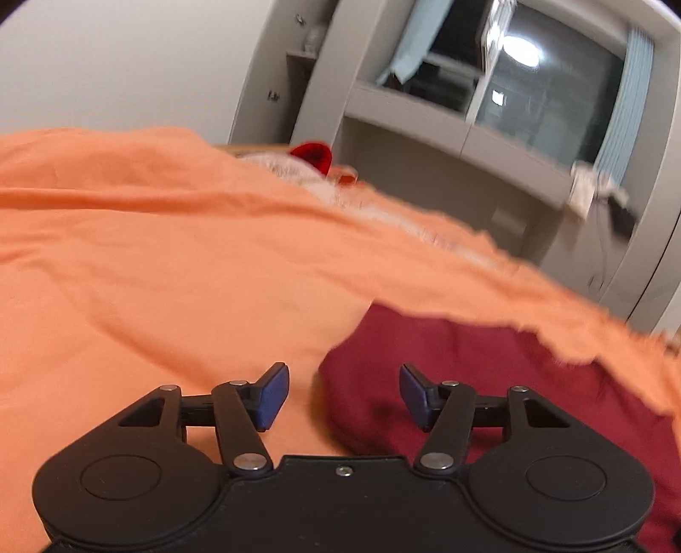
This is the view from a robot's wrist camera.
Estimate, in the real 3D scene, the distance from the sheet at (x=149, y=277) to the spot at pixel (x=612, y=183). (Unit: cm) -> 215.2 cm.
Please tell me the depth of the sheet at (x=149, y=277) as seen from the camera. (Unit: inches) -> 8.8 in.
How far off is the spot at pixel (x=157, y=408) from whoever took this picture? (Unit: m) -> 0.086 m.
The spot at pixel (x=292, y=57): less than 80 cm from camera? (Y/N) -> N.
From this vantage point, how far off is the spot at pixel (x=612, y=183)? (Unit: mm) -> 1323 mm.
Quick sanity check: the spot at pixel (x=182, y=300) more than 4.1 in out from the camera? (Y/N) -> Y.
